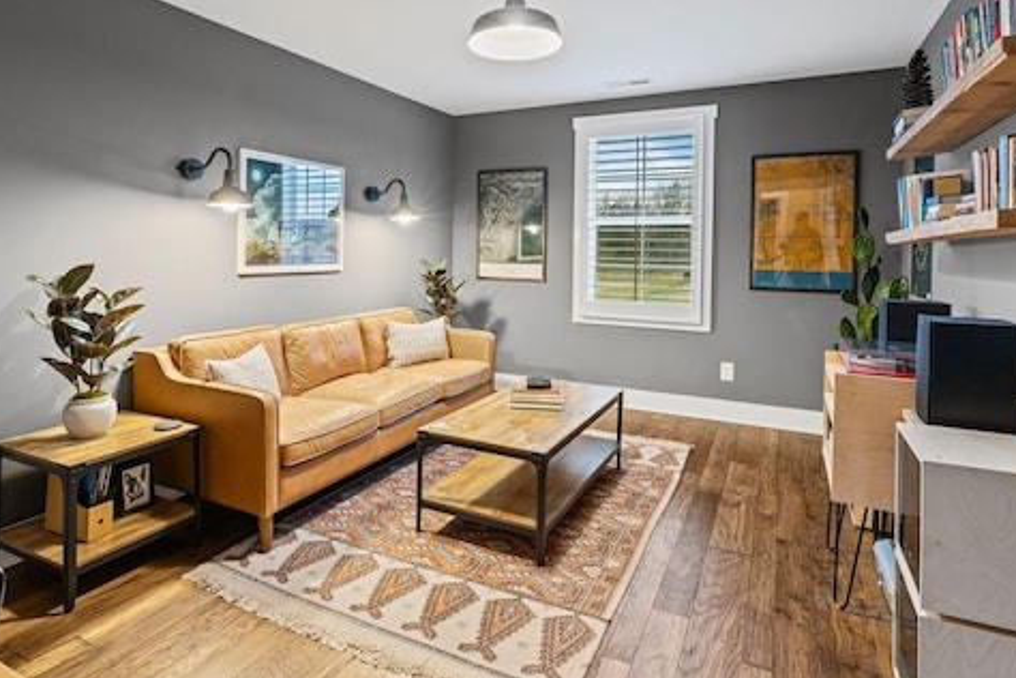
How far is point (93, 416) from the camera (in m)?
2.371
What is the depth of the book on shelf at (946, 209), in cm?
227.1
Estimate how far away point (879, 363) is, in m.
2.303
